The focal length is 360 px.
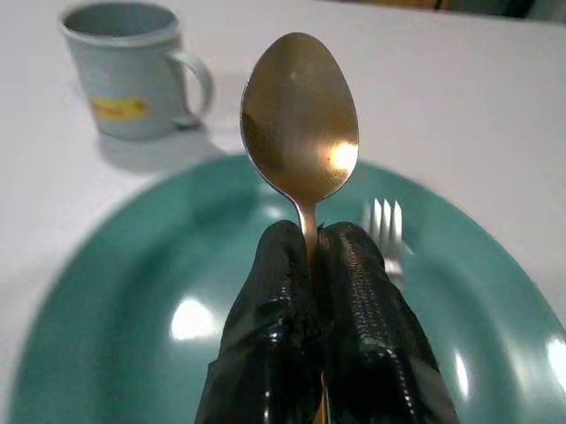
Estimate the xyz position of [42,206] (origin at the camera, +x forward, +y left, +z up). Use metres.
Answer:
(0.206, 0.138, 0.002)

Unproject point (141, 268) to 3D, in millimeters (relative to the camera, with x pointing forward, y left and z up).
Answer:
(167, 66, -27)

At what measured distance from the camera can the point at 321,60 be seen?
0.121 meters

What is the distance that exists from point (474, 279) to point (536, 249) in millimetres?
83

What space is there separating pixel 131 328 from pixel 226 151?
0.458ft

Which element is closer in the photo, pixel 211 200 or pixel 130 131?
pixel 211 200

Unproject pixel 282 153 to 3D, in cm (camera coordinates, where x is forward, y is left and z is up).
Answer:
(11.7, 0.0, 1.8)

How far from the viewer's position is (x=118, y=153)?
243 millimetres

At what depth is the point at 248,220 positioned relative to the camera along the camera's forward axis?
0.633ft

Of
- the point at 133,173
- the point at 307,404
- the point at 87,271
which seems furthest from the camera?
the point at 133,173

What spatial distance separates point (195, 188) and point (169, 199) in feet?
0.047

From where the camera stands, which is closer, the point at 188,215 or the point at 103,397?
the point at 103,397

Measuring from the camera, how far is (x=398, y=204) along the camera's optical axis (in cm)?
19.5

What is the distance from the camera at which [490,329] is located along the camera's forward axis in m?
0.158

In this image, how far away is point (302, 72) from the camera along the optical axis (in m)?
0.119

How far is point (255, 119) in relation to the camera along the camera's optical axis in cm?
11.8

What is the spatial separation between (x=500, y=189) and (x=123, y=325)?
256 mm

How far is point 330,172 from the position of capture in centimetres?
12.0

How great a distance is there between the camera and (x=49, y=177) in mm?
222

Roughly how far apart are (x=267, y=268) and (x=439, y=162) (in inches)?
9.35

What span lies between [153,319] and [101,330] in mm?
21

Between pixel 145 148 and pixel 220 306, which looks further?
pixel 145 148

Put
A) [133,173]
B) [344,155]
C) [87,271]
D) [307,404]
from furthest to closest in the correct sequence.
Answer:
[133,173] > [87,271] > [344,155] > [307,404]
